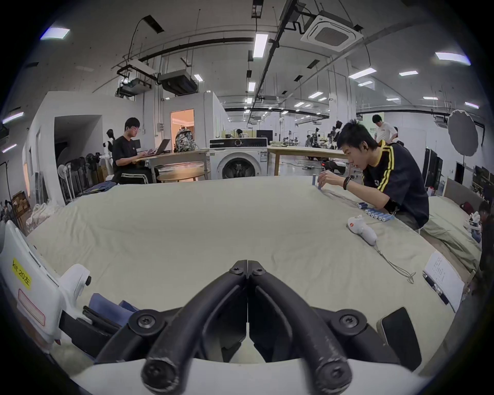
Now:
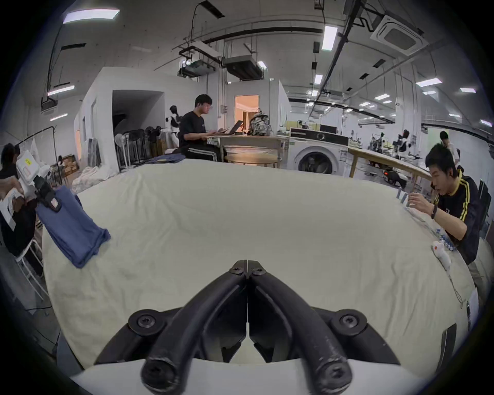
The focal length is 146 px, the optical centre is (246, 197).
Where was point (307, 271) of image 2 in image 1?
[173, 266]
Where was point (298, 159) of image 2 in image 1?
[221, 167]
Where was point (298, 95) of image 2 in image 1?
[234, 104]
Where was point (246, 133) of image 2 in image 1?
[173, 150]
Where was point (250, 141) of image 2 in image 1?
[176, 158]
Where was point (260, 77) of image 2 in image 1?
[194, 90]
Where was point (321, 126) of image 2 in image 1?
[257, 132]
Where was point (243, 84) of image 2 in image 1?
[178, 99]
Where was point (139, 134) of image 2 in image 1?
[80, 163]
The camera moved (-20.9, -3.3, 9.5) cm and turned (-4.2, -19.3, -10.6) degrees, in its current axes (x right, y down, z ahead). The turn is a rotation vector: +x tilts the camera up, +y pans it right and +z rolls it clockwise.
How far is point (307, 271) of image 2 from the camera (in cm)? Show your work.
Match in image 1: (173, 266)
Lens distortion: too large to triangulate
Depth ≈ 25.2 cm
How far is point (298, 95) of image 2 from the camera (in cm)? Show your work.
Match in image 1: (234, 104)
Lens distortion: too large to triangulate
Depth ≈ 652.2 cm
